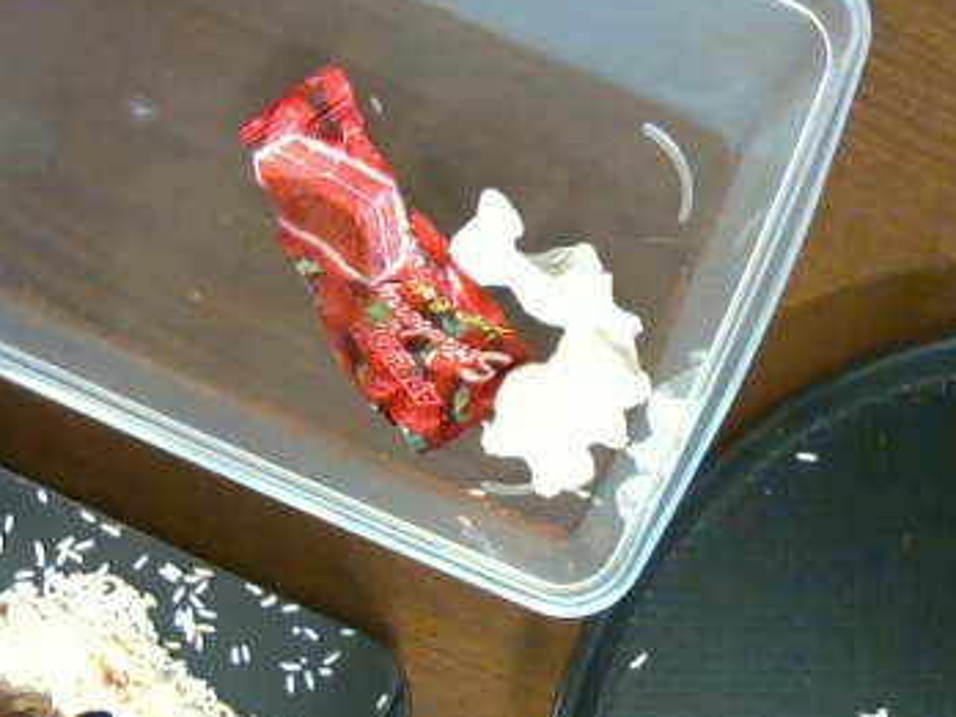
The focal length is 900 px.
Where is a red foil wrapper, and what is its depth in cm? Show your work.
Location: (432, 347)
Edge pixels: (269, 111), (479, 420)
Apparent span = √((479 - 269)² + (420 - 111)²) = 374 px
Real span ≈ 12.8 cm
Distance from the camera = focal length × real span / apparent span = 900 × 12.8 / 374 = 30.8 cm
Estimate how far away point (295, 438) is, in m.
0.317
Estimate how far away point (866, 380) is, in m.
0.316
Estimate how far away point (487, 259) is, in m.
0.290
